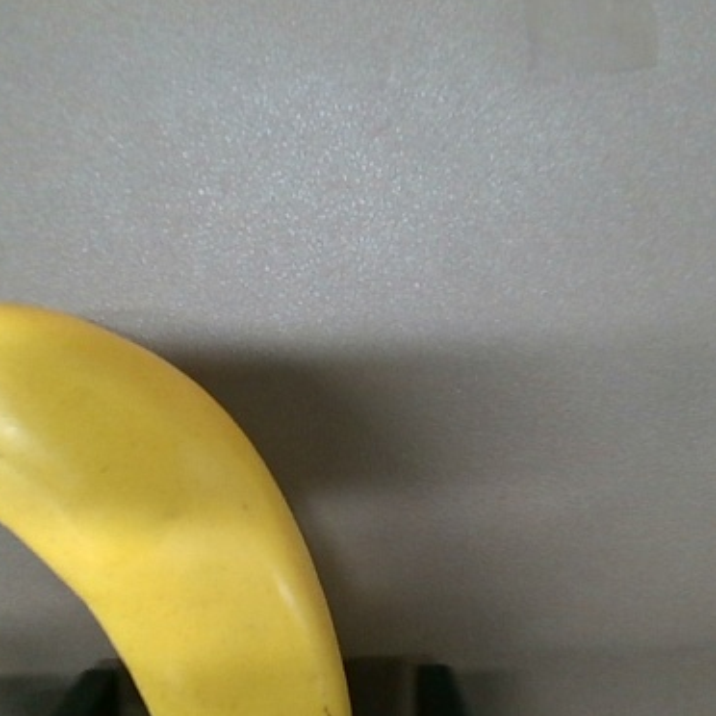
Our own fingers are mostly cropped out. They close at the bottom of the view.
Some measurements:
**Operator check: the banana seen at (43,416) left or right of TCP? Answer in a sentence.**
Horizontally, the banana seen at (43,416) is offset from the gripper to the left.

